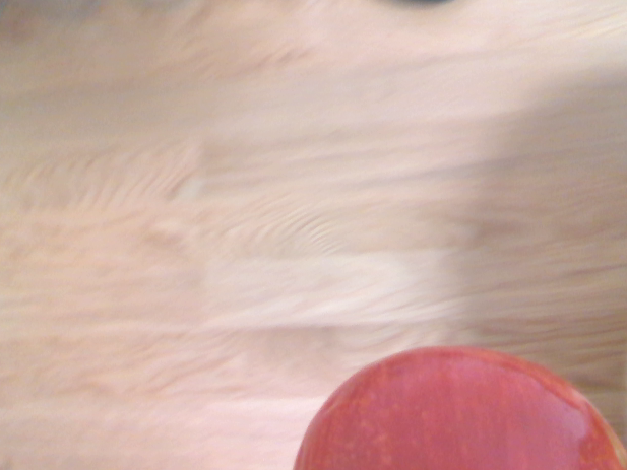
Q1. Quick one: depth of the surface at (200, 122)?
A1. 47.4 cm

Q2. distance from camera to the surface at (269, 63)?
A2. 47.0 cm

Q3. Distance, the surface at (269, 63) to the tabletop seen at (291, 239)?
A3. 13.6 cm

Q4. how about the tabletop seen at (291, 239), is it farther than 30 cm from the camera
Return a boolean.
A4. true

